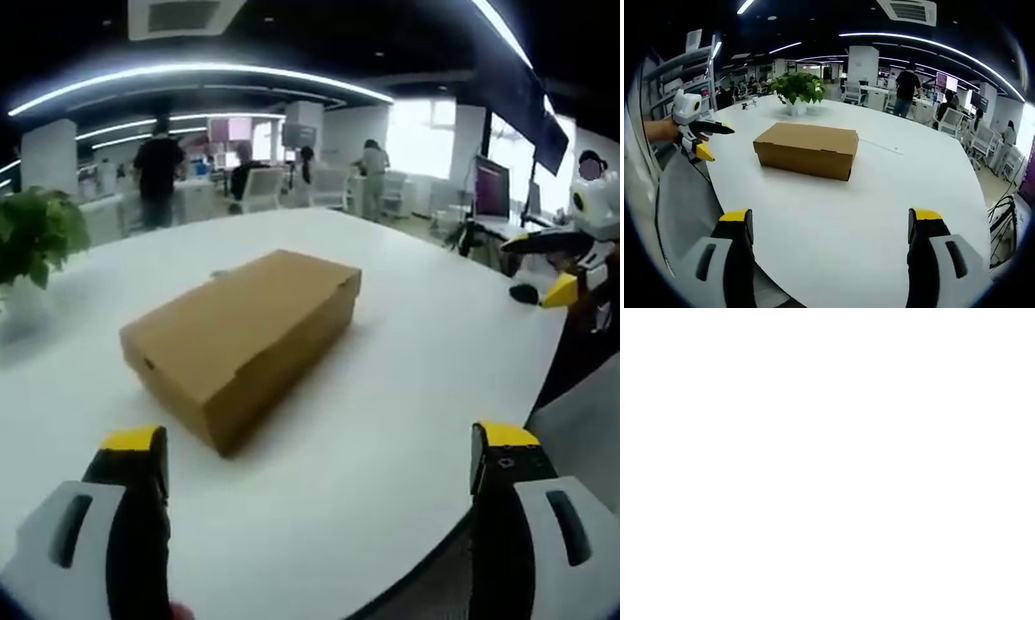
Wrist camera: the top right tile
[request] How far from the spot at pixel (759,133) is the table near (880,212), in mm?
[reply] roughly 636 millimeters
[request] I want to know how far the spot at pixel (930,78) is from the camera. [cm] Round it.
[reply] Maybe 405 centimeters.
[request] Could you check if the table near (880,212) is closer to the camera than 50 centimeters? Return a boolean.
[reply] True
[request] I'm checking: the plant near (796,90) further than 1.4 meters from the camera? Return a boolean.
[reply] False
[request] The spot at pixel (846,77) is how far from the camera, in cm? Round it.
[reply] I'd estimate 531 centimeters.
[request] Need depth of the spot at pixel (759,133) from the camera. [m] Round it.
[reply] Approximately 0.62 meters.
